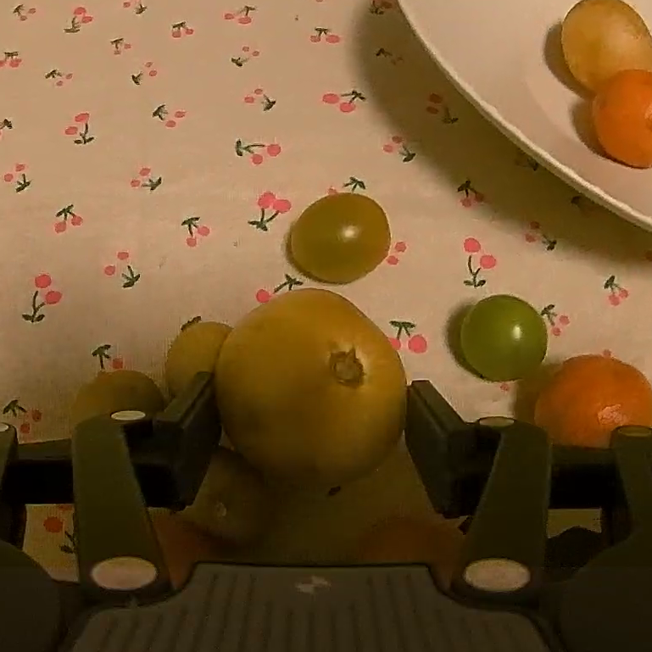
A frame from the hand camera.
In the horizontal range covered by the brighter green round fruit located at (503, 337) and the pale brown round fruit located at (608, 40), is the brighter green round fruit located at (503, 337) at the right or left end? Answer: left
Suppose a lens blur is added that grows stronger with distance from the camera. Which of the loose orange tangerine located at (594, 398) or the pale brown round fruit located at (608, 40) would be less blurred? Answer: the loose orange tangerine
Which way should a wrist camera swing, right or left, to re-center its view from the olive-green round fruit located at (339, 236) to the loose orange tangerine located at (594, 398)? Answer: right
To drag the pale brown round fruit located at (608, 40) away from the olive-green round fruit located at (339, 236), should I pull it leftward in the picture? Answer: no
